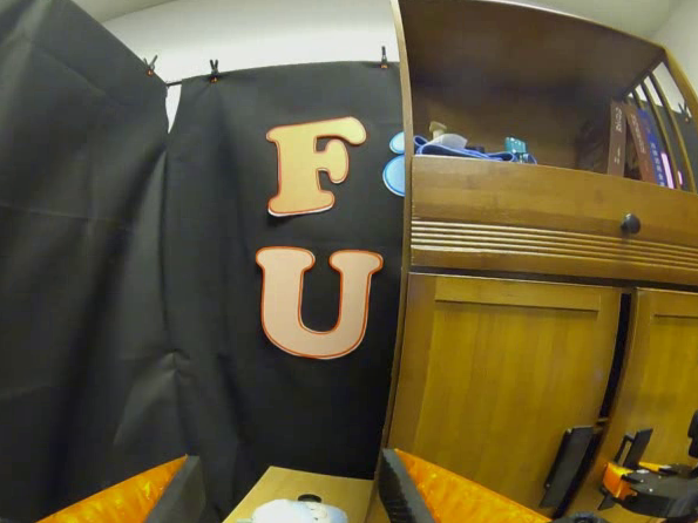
What distance is the point at [519, 150] from the camera at? I need it in millimetres. Format: JSON -> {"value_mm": 592}
What's the distance from my viewpoint to the wooden shoe cabinet at [562, 248]? I need it in millimetres. Format: JSON -> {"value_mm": 321}
Estimate depth: the point at [361, 141]. I need it in millimetres. Format: JSON -> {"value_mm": 980}
Report the depth value at the point at [306, 165]. I need it in millimetres. Format: JSON -> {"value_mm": 978}
Can you tell me whether the point at [451, 126] or the point at [494, 487] is closer to the camera? Format: JSON -> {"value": "point at [494, 487]"}
